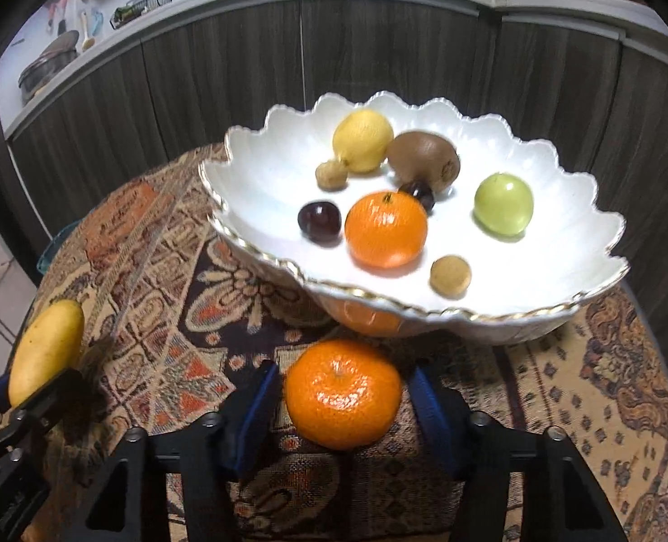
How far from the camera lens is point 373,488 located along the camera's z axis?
87mm

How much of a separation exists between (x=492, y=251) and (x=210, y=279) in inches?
7.60

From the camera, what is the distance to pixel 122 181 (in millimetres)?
663

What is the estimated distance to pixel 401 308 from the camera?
0.234 ft

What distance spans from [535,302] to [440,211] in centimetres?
10.5

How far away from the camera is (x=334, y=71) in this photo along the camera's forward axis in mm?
511

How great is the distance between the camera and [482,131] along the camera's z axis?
0.753ft

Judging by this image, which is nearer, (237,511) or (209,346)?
(237,511)

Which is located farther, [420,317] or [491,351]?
[491,351]

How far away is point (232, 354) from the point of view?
0.440 ft

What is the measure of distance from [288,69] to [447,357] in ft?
2.12

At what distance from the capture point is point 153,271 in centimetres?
17.7

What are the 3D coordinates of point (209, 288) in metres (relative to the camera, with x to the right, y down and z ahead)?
(-0.079, 0.010, 0.165)

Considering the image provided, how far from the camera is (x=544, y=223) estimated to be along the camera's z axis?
0.17 m

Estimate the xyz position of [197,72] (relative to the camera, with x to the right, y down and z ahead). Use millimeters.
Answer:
(-326, -477, 479)

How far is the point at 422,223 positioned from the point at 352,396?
3.93 inches

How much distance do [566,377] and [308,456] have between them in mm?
144

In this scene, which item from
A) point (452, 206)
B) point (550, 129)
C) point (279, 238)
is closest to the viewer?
point (279, 238)

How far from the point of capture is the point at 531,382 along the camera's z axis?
0.11 meters

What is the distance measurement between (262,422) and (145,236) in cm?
20.7

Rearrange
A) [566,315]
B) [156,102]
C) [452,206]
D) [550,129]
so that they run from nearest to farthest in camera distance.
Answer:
[566,315]
[452,206]
[550,129]
[156,102]

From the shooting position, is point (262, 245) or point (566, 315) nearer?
point (566, 315)

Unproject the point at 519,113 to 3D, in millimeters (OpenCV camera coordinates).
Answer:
(366, -326, 402)
